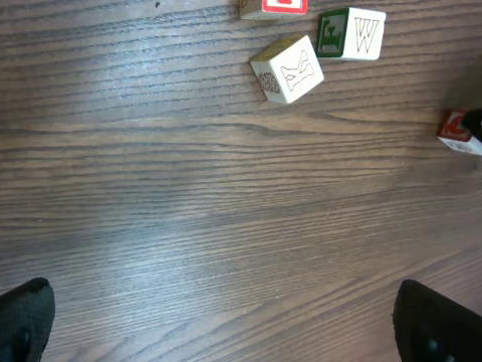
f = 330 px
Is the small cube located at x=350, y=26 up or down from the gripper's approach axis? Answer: up
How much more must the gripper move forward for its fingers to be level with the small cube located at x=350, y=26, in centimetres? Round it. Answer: 15
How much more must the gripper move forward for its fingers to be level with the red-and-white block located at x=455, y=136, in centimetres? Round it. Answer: 21
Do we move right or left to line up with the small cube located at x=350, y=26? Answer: right
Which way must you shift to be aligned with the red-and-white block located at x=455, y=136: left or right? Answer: right
